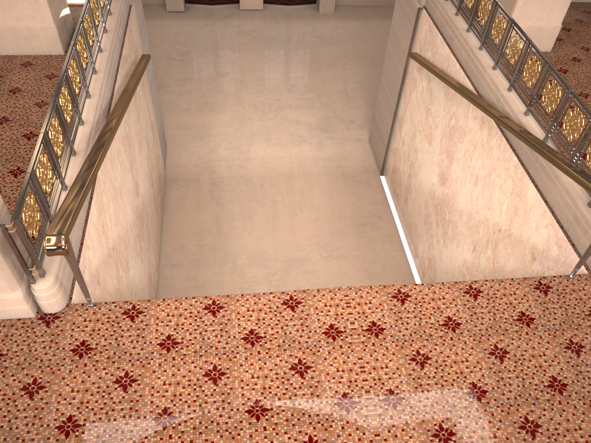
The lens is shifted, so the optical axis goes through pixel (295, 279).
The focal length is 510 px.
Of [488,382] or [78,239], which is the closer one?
[488,382]

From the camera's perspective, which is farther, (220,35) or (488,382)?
(220,35)

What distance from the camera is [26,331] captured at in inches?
136

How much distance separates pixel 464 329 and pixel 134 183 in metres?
4.34

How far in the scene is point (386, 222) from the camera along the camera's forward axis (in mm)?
8630

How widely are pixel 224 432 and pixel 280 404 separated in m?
0.39

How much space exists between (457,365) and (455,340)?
8.1 inches

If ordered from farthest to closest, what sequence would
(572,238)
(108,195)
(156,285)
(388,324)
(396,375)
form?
1. (156,285)
2. (108,195)
3. (572,238)
4. (388,324)
5. (396,375)

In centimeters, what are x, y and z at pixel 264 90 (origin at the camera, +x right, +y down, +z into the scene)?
(-69, -413, 1108)

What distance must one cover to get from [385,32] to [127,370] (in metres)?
12.5

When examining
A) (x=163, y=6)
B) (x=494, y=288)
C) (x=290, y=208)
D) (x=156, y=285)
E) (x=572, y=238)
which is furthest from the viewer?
(x=163, y=6)

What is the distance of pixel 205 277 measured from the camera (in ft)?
25.2

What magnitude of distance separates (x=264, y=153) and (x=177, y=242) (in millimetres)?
2717

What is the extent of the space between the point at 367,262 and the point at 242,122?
4270 mm

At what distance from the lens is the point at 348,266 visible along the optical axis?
26.1 ft

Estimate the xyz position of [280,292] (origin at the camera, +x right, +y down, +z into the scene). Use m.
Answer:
(-0.11, 0.09, 3.79)

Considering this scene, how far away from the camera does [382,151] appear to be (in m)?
9.15

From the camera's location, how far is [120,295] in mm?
5163

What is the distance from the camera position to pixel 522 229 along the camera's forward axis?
196 inches

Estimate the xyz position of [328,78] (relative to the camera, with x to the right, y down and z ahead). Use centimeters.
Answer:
(74, -456, 1152)

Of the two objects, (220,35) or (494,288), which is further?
(220,35)

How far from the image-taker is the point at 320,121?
10.4 meters

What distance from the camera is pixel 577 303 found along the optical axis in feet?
12.7
